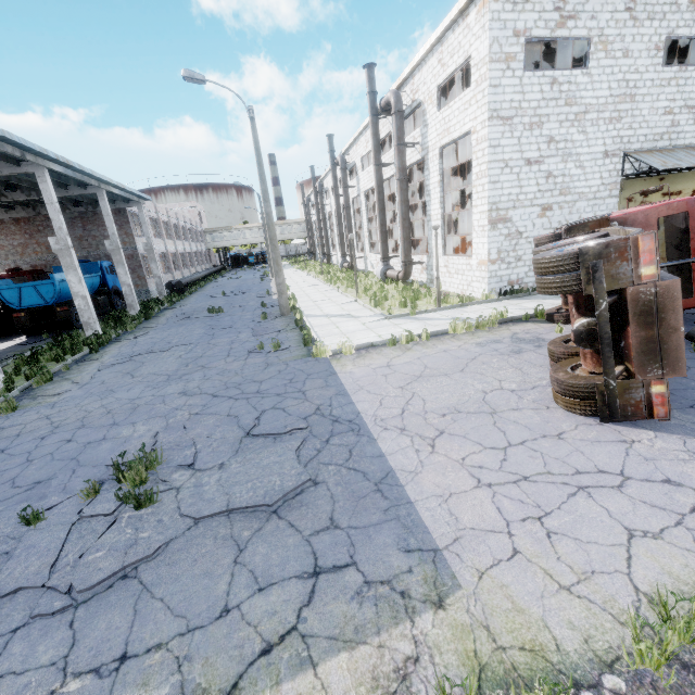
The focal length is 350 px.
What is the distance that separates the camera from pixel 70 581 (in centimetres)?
378

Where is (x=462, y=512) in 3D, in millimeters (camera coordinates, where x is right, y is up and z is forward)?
(1359, -1951, 4121)

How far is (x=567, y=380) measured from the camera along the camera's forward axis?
5777mm

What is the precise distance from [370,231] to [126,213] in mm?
20171

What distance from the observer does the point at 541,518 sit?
3904 mm

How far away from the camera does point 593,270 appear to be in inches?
186

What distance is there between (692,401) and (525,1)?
14.8 meters

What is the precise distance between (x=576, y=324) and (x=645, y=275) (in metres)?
1.08

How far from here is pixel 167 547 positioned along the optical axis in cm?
412

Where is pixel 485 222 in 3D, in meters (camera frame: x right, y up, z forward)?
(5.72, 5.18, 14.35)

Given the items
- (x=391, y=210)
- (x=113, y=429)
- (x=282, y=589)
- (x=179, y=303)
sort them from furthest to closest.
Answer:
(x=179, y=303) → (x=391, y=210) → (x=113, y=429) → (x=282, y=589)

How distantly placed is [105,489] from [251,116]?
15118 millimetres

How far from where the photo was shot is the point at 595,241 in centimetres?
555

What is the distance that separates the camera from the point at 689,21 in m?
13.9

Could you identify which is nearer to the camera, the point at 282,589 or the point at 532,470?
the point at 282,589

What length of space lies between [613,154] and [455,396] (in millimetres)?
15075

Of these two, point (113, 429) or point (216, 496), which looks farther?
point (113, 429)

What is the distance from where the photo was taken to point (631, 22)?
13.4 m

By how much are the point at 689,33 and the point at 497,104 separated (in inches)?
351

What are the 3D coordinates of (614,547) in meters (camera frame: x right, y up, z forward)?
(2.66, -2.00, 3.47)

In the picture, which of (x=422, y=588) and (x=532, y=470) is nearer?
(x=422, y=588)

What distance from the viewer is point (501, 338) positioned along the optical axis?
10.0m

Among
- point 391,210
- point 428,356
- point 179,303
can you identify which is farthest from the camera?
point 179,303
